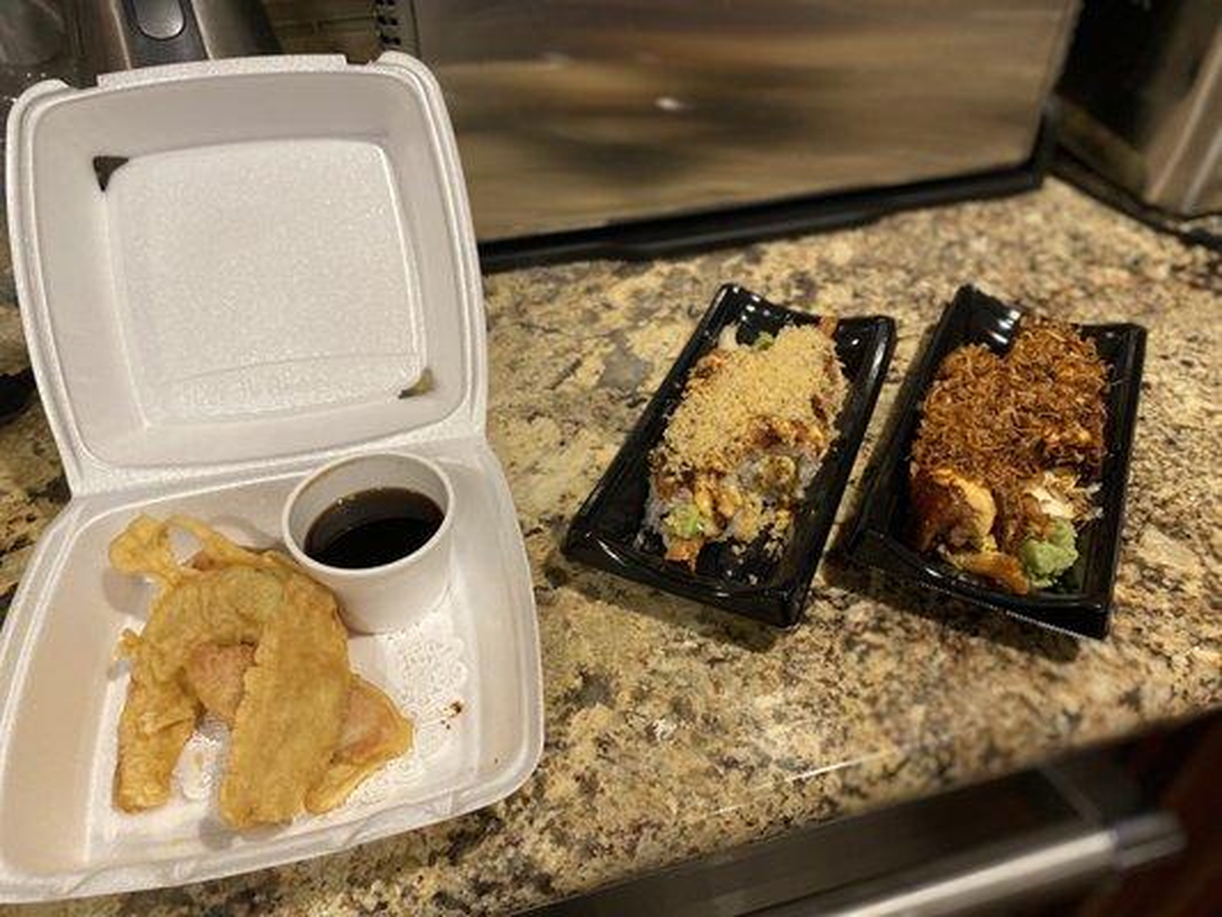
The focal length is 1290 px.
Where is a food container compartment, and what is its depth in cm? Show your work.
Position in the image: (1097, 535)
Endpoints: (996, 608), (1014, 310)
Size in pixels = √((1014 − 996)² + (608 − 310)²) = 299 px
Real size ≈ 13.6 cm
Depth = focal length × real size ÷ size in pixels = 1290 × 13.6 ÷ 299 = 58.7 cm
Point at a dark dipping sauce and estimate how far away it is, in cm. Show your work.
Position in the image: (372, 528)
Endpoints: (306, 546), (441, 512)
Size in pixels = √((441 − 306)² + (546 − 512)²) = 139 px
Real size ≈ 6.2 cm
Depth = focal length × real size ÷ size in pixels = 1290 × 6.2 ÷ 139 = 57.5 cm
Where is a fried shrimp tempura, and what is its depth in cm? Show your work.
Position in the image: (244, 679)
Endpoints: (124, 530), (342, 801)
Size in pixels = √((342 − 124)² + (801 − 530)²) = 348 px
Real size ≈ 14.3 cm
Depth = focal length × real size ÷ size in pixels = 1290 × 14.3 ÷ 348 = 53.0 cm
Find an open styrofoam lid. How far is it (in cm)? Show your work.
Position in the image: (241, 264)
Endpoints: (17, 269), (475, 260)
Size in pixels = √((475 − 17)² + (269 − 260)²) = 458 px
Real size ≈ 21.3 cm
Depth = focal length × real size ÷ size in pixels = 1290 × 21.3 ÷ 458 = 60.0 cm
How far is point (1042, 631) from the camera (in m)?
0.575
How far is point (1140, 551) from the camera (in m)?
0.610
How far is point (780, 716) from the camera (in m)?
0.553
